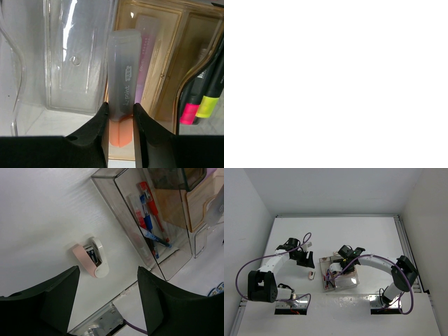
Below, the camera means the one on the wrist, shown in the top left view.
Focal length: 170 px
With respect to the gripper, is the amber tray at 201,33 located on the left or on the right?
Right, that's it.

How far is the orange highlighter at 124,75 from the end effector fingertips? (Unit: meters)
Something like 0.043 meters.

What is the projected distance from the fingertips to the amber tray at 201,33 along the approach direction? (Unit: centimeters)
Looks like 7.8 centimeters.

